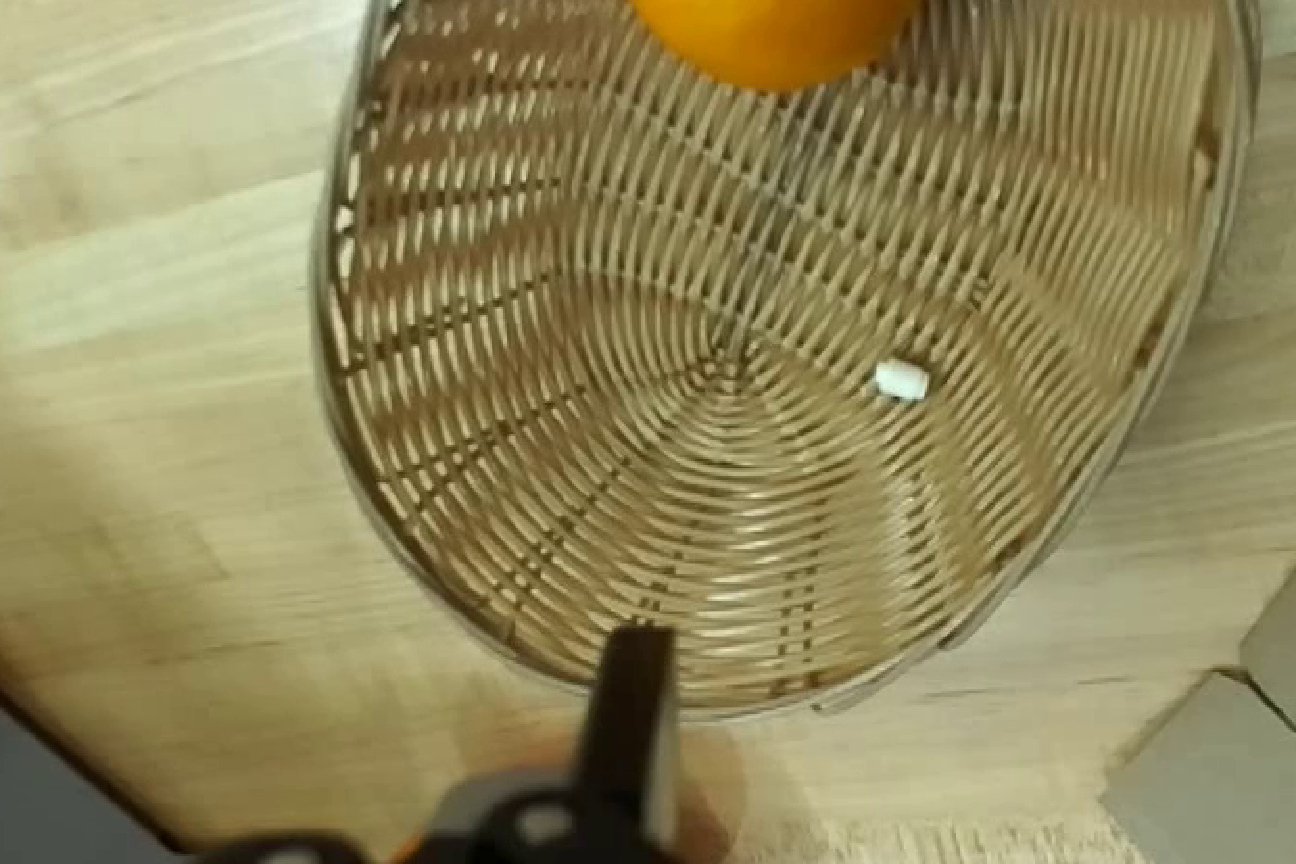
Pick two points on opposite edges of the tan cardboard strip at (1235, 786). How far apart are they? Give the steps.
Actual size ≈ 4.9 cm
Edge pixels: (1156, 863), (1293, 731)
Apparent size = √((1293 − 1156)² + (863 − 731)²) = 190 px
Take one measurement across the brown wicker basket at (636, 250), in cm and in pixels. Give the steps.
Actual size ≈ 17.7 cm
Edge pixels: (315, 274), (1210, 274)
Apparent size = 1210 − 315 = 895 px
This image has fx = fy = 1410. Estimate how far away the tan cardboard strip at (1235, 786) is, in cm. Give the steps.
Depth = focal length × actual size / apparent size = 1410 × 4.9 / 190 = 36.4 cm
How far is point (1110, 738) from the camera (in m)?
0.369
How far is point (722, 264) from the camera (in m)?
0.318
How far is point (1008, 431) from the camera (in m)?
0.295
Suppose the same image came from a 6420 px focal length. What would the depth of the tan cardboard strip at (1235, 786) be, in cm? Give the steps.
Depth = focal length × actual size / apparent size = 6420 × 4.9 / 190 = 165.6 cm
